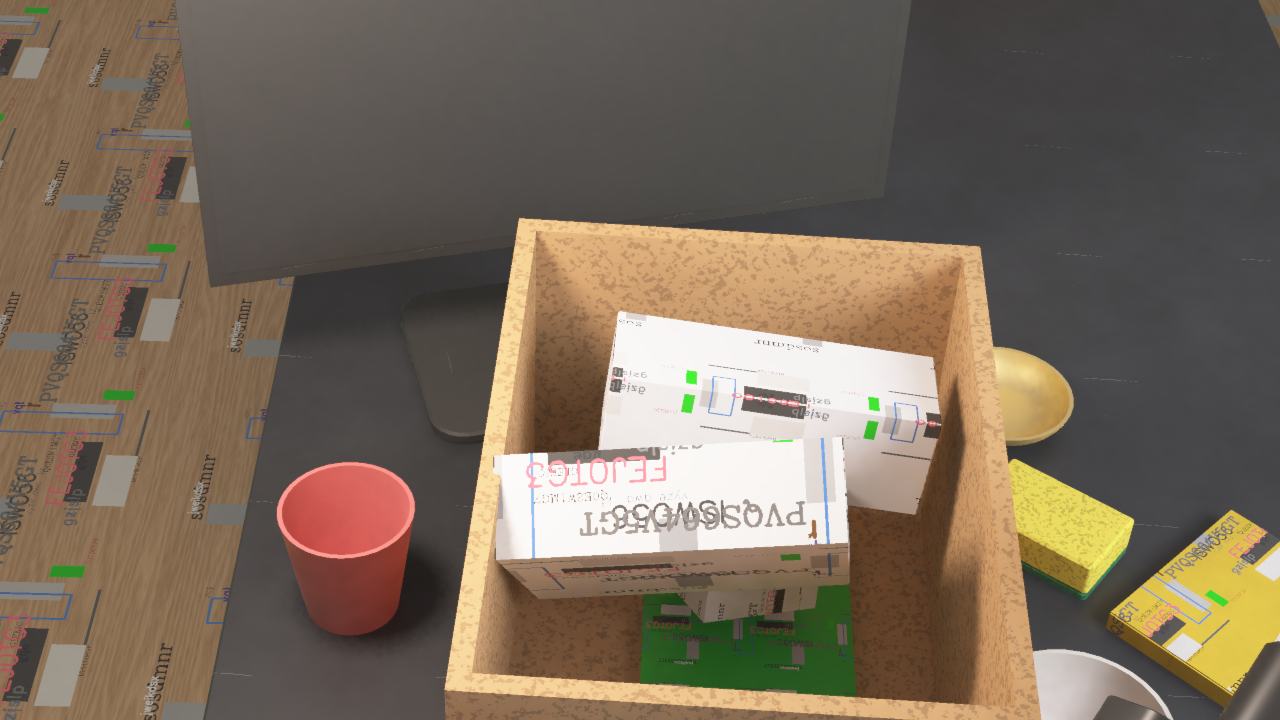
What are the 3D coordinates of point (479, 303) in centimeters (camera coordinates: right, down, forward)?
(-12.5, -4.4, 159.8)

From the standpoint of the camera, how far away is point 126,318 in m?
2.647

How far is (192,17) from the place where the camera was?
51.13 inches

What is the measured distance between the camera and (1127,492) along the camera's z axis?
147.7cm

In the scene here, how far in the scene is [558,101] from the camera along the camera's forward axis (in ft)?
4.644

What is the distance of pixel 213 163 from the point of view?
1.372 metres

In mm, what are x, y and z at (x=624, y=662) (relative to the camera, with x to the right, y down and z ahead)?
(-10, 197, 1331)

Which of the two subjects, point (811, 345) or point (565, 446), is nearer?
point (811, 345)

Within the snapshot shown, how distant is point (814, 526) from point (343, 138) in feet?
1.526

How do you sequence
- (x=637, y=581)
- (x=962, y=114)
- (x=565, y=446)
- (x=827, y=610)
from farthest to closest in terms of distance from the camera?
(x=962, y=114), (x=565, y=446), (x=827, y=610), (x=637, y=581)

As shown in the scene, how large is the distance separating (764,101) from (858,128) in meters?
0.083

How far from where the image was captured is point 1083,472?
1492mm

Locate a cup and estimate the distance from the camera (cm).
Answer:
[348, 526], 136.7 cm

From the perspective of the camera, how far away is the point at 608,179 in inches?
57.89

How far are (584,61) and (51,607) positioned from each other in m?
1.160

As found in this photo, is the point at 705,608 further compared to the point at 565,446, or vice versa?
the point at 565,446

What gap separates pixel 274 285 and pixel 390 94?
1375 millimetres

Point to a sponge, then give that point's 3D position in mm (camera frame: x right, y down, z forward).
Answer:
[1065,531], at (291, 117, 1397)

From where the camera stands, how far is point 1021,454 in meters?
1.504
